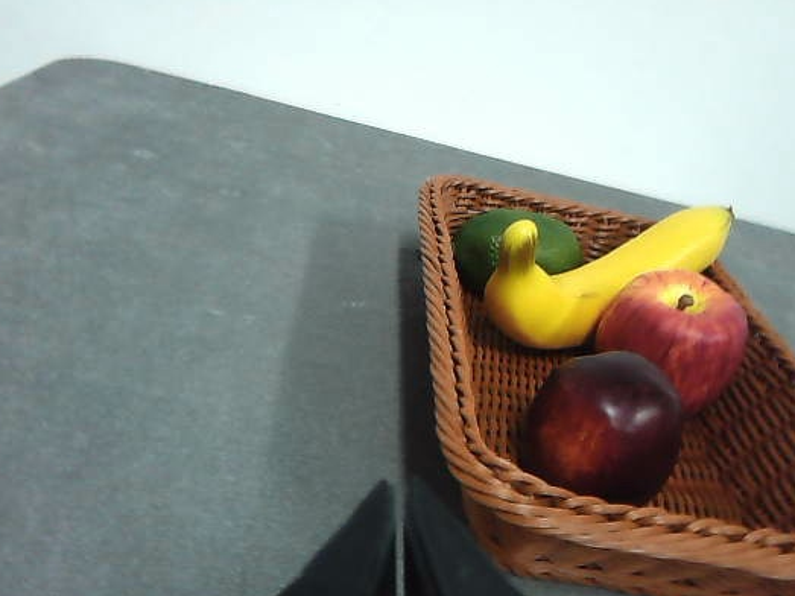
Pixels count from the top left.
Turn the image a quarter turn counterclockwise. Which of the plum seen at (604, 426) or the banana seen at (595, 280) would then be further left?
The banana.
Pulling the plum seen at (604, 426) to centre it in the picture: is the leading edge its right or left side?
Left.
